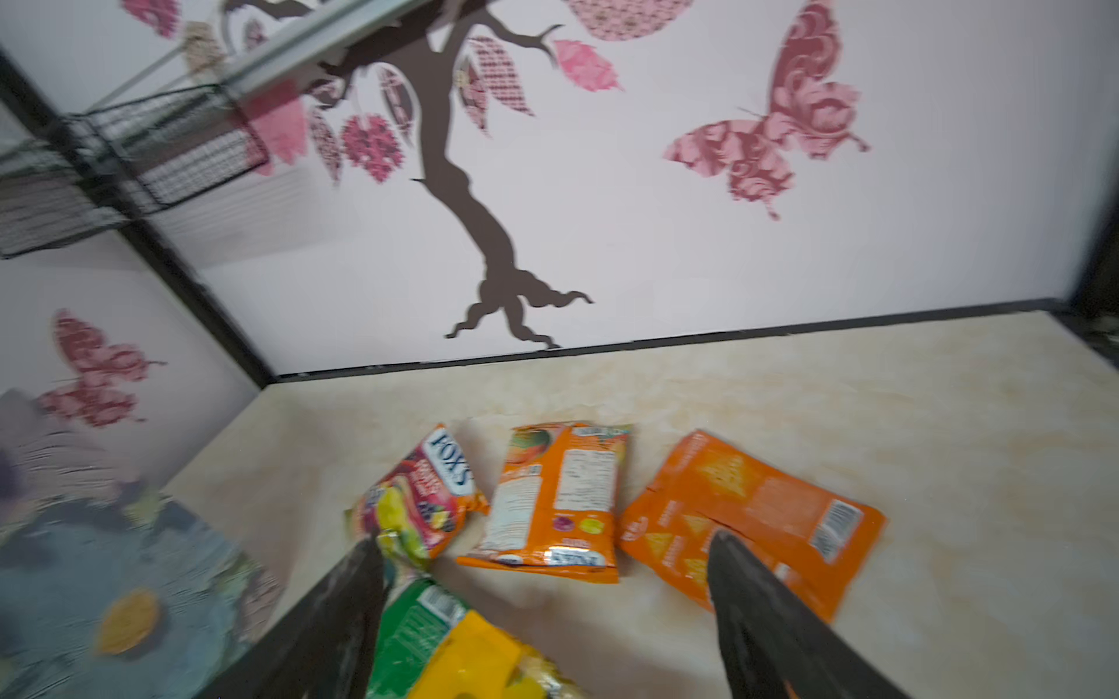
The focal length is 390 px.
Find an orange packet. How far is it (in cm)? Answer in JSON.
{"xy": [549, 525], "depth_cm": 32.0}
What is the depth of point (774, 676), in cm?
7.5
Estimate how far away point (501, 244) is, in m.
0.538
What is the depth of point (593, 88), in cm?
41.0
